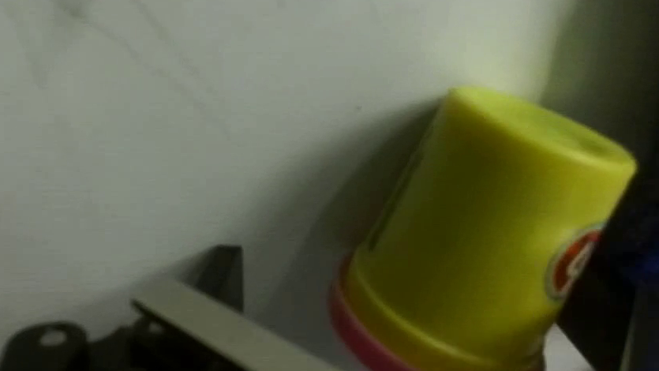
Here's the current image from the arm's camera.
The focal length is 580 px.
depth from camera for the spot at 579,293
The spot at 579,293 sits about 15.1 centimetres away.
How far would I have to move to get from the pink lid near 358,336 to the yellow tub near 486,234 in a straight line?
roughly 3.4 centimetres
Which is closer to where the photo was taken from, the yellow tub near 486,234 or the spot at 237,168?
The yellow tub near 486,234, by the look of it.
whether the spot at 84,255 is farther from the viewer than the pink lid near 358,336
yes
